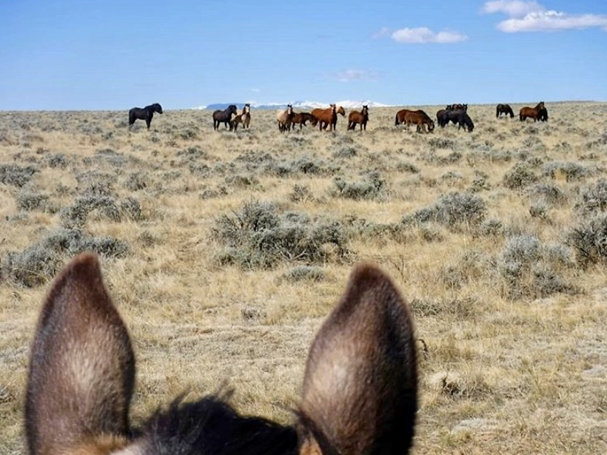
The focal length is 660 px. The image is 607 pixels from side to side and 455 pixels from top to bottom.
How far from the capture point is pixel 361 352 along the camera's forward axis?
1.25 m

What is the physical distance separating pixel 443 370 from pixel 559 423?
1209 mm

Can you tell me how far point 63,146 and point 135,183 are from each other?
13.9 m

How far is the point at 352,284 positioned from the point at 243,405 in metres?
4.23

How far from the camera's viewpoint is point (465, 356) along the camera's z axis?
6.16m

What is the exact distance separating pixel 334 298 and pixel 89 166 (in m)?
16.1

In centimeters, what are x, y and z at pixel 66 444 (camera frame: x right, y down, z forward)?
(-46, 42, 128)

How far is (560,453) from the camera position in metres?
4.47

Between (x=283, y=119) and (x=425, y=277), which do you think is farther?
(x=283, y=119)

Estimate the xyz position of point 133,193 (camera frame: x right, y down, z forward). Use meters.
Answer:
(-4.10, -0.82, 15.82)

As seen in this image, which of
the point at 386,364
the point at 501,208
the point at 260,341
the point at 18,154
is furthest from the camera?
the point at 18,154

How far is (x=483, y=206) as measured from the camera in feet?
39.7

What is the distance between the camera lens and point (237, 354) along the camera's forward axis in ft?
21.2

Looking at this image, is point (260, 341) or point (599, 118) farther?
point (599, 118)

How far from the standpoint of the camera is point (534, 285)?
25.8 feet

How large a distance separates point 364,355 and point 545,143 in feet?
92.8

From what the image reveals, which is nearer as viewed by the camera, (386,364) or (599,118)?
(386,364)

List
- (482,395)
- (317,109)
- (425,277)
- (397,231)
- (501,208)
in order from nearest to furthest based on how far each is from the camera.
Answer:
1. (482,395)
2. (425,277)
3. (397,231)
4. (501,208)
5. (317,109)

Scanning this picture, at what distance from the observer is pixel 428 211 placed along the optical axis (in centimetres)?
1178

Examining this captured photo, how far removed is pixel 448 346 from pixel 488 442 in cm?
165

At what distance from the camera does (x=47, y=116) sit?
65062 mm

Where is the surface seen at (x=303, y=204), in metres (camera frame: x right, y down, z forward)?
(0.01, -0.48, 13.78)

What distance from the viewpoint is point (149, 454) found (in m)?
1.05
